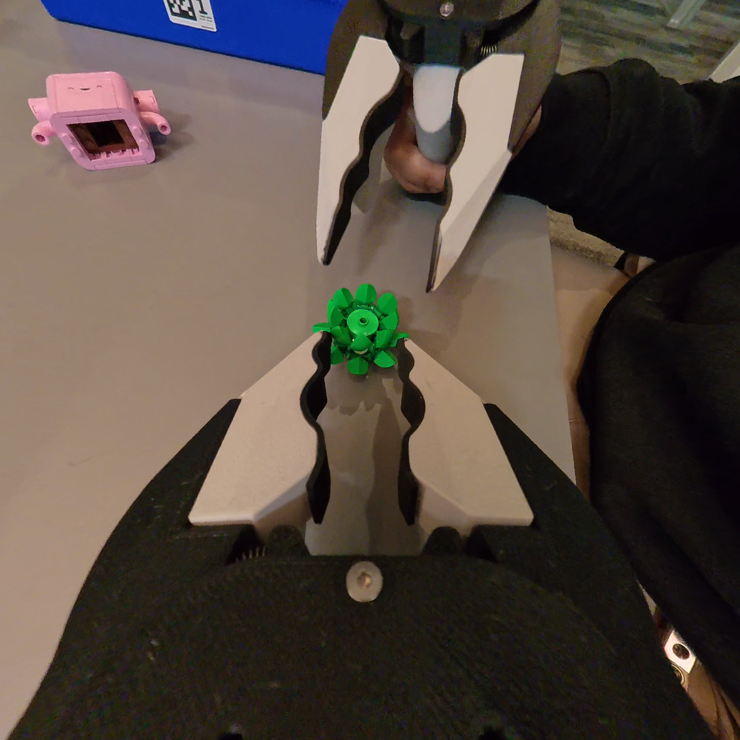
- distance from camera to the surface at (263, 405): 0.093 metres
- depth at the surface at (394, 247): 0.223 metres
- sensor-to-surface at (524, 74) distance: 0.130 metres
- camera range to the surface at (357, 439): 0.164 metres
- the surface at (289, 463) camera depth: 0.074 metres
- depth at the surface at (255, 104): 0.271 metres
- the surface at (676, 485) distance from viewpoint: 0.150 metres
